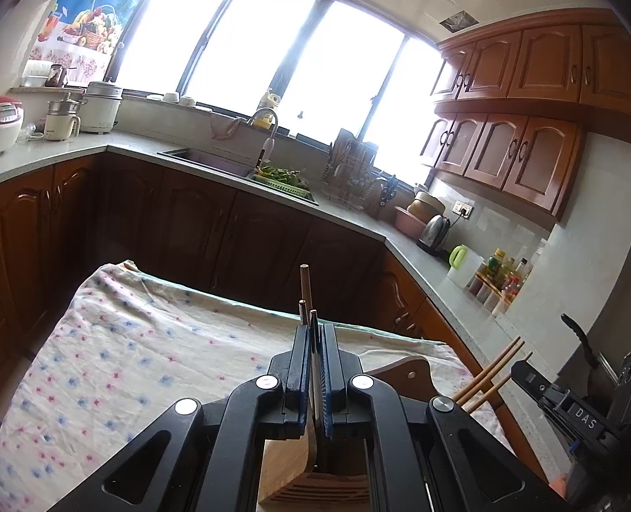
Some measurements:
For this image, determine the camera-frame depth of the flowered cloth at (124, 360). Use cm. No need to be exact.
23 centimetres
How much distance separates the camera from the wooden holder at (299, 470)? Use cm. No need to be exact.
12 centimetres
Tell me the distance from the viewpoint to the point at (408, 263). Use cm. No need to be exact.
99 centimetres
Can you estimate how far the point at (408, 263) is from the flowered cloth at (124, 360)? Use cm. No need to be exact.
96 centimetres
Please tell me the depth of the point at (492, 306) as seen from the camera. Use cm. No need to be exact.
88 centimetres
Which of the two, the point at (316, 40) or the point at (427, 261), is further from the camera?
The point at (316, 40)
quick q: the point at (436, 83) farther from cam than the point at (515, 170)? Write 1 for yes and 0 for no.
1
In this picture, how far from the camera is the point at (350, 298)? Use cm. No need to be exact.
135 centimetres
